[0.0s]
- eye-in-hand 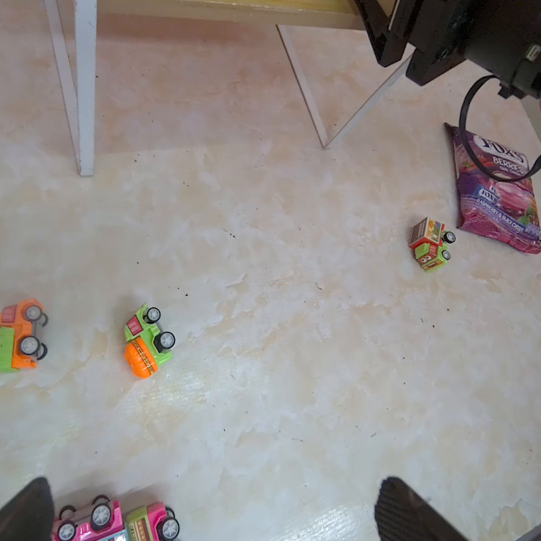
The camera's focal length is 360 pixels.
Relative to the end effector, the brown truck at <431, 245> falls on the right.
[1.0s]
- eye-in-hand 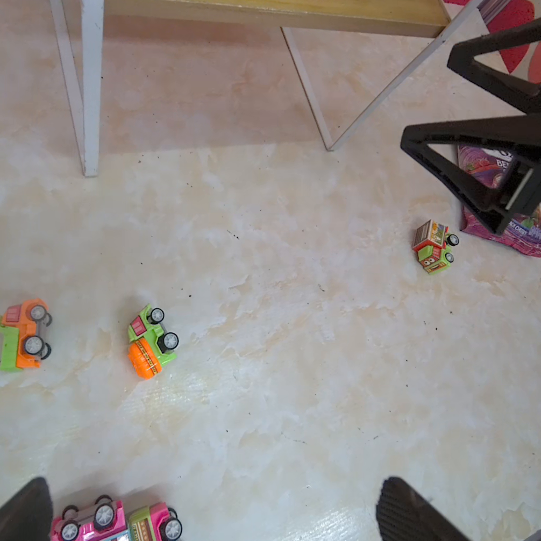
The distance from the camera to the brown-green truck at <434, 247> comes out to 16.4 inches.
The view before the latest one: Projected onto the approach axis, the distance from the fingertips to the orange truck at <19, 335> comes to 6.2 inches.
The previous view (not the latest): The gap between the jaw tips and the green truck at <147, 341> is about 8.0 inches.
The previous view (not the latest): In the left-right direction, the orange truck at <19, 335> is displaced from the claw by 5.5 inches to the left.
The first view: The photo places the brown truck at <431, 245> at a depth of 16.4 inches.
